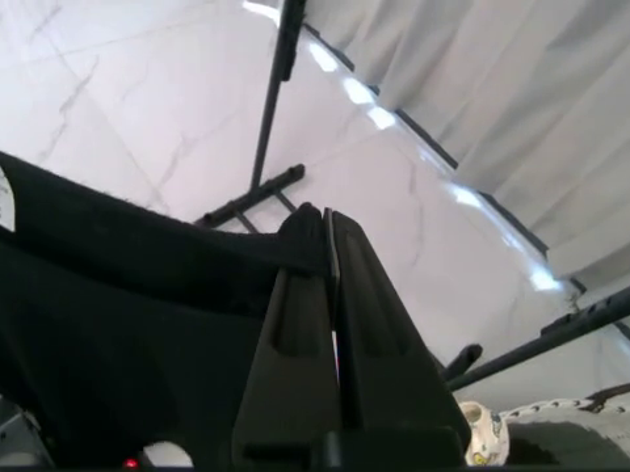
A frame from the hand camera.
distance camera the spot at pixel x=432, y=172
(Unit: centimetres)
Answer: 149.7 cm.
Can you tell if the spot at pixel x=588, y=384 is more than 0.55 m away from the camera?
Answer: yes
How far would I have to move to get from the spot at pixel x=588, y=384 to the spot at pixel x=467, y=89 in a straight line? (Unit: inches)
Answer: I'd say 37.1 in.
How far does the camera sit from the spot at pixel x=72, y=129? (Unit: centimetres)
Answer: The depth is 122.5 cm.
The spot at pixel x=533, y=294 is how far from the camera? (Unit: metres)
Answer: It's about 1.331 m away.
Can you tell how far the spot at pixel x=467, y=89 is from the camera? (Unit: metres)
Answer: Maybe 1.406 m.
